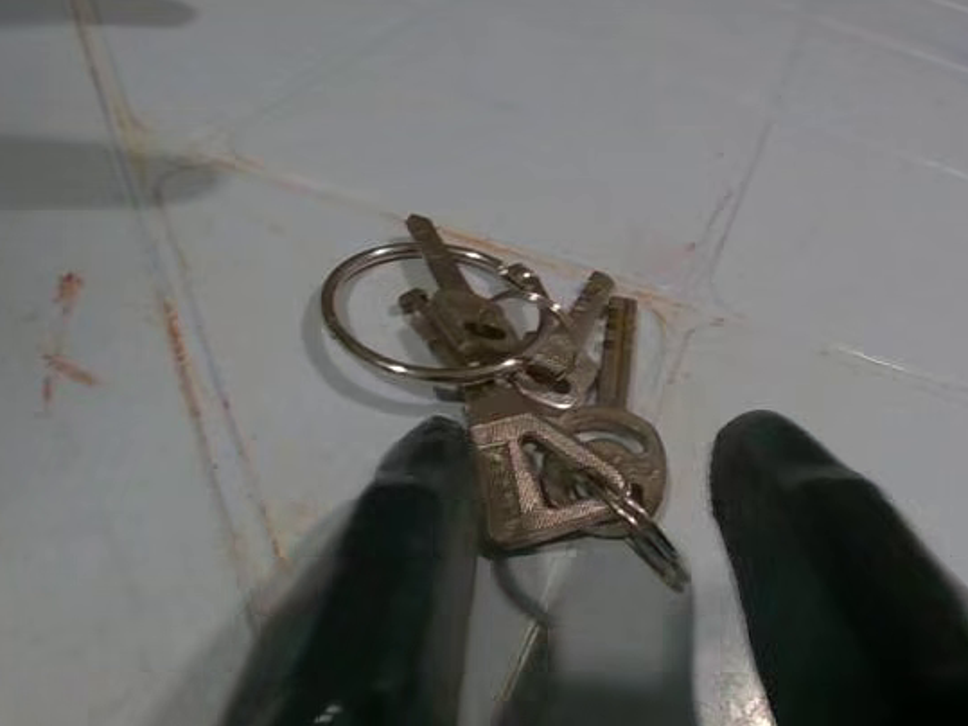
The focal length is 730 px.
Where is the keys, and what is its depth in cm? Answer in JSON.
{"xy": [510, 403], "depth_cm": 12.4}
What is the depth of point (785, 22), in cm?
26.7
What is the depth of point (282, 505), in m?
0.106
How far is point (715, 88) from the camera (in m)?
0.213
